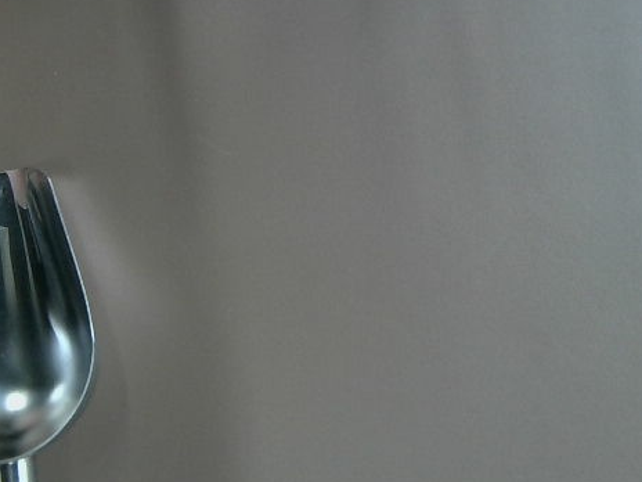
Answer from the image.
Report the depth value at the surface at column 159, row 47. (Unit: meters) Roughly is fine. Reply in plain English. The surface at column 159, row 47 lies at roughly 0.34 m from the camera.
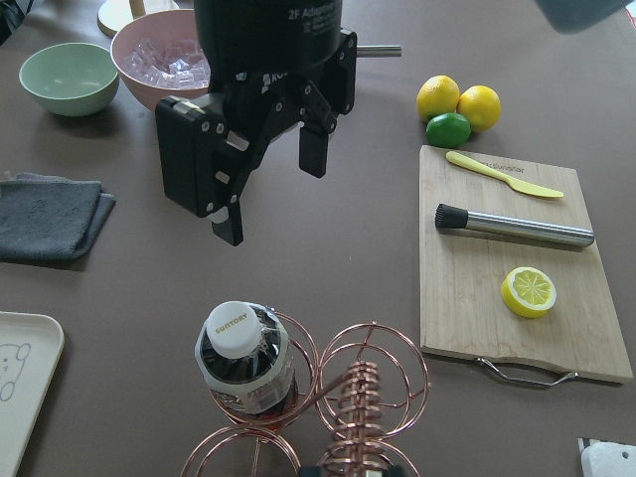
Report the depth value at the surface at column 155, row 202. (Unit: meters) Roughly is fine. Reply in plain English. The surface at column 155, row 202 lies at roughly 0.61 m from the camera.
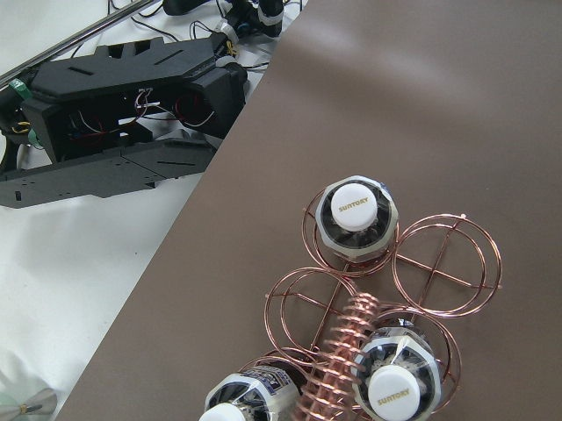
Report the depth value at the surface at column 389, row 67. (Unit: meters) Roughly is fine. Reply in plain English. The surface at column 389, row 67 lies at roughly 0.50 m from the camera.
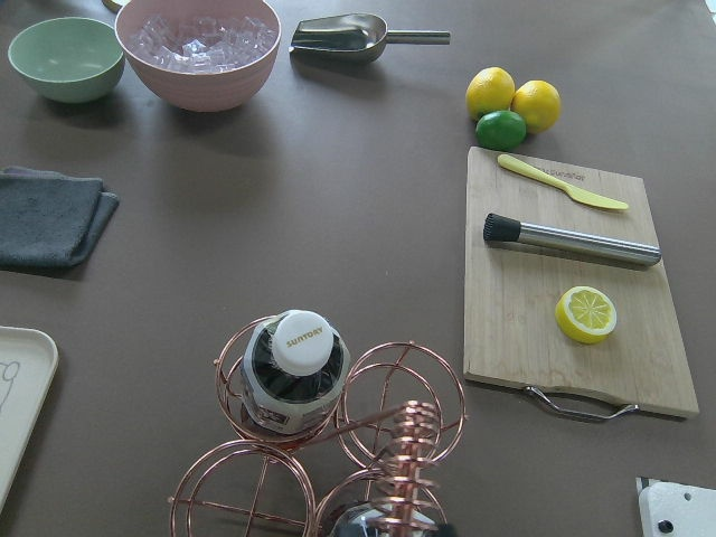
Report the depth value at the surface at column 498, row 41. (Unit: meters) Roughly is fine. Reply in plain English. The surface at column 498, row 41 lies at roughly 0.86 m from the camera.
